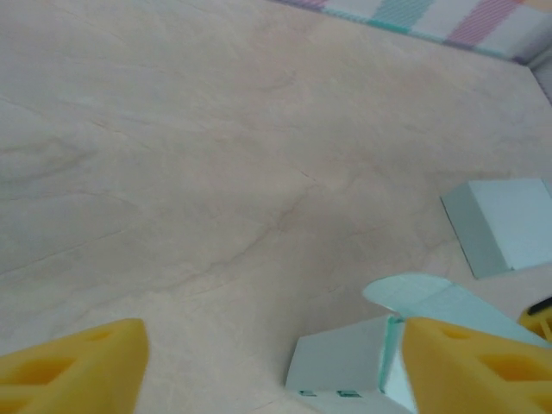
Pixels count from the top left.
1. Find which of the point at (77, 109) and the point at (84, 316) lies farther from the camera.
the point at (77, 109)
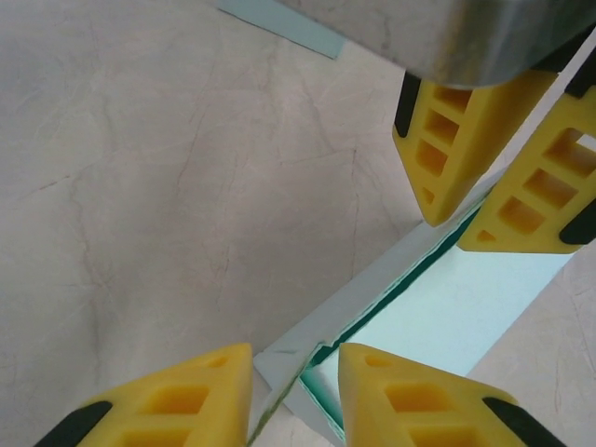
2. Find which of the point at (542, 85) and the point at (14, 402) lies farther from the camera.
the point at (14, 402)
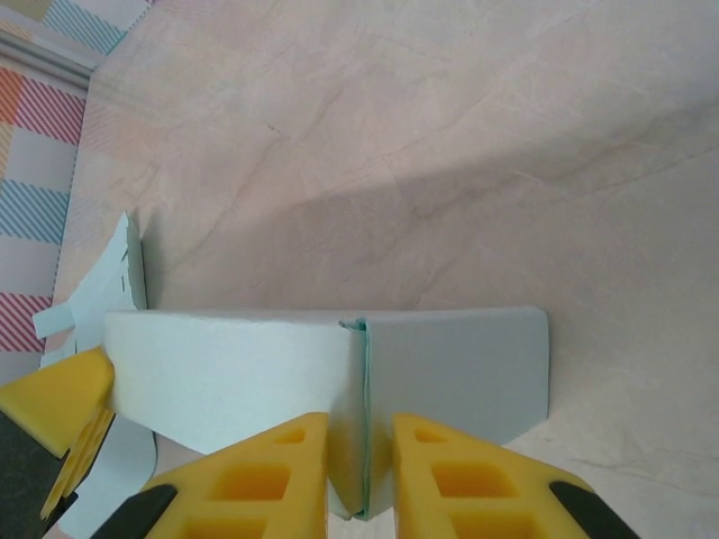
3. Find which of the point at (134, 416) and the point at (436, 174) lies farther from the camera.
the point at (436, 174)
